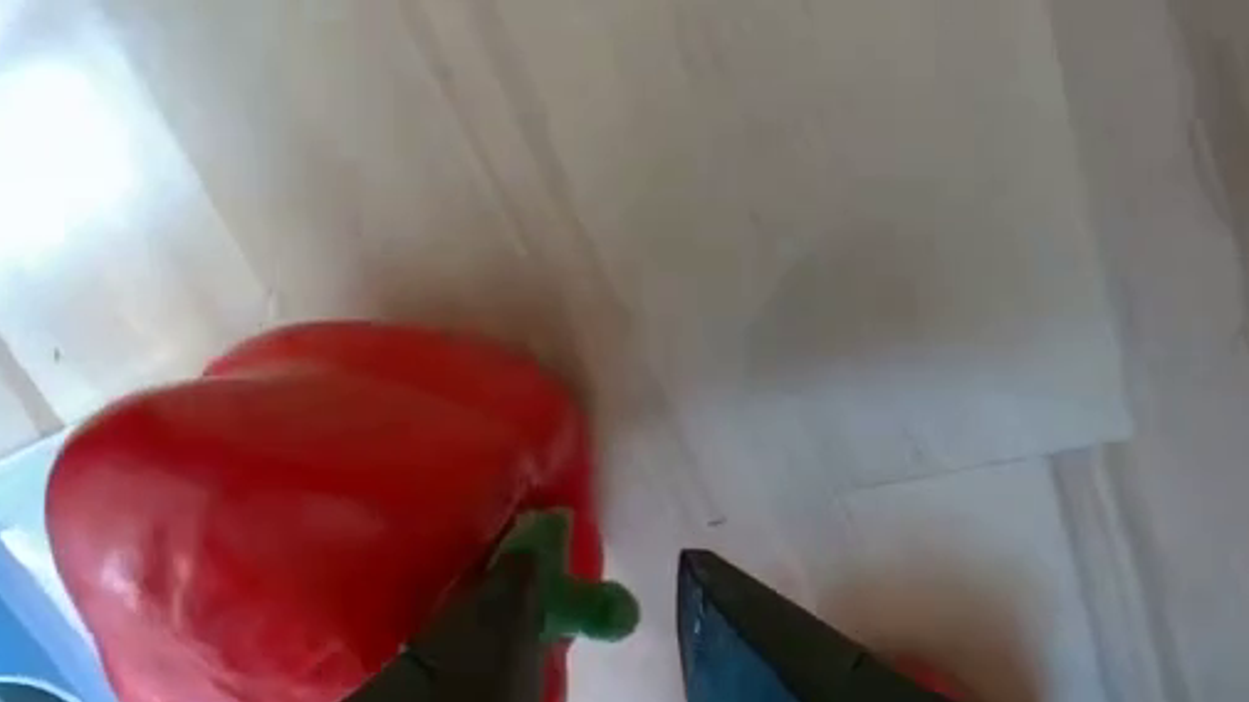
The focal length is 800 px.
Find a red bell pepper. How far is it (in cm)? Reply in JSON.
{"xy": [317, 557], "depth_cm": 10.0}
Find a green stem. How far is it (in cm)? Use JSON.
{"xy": [577, 601], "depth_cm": 11.0}
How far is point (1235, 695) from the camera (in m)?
0.130
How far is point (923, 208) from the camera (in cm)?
11.0
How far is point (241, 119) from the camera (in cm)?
14.4
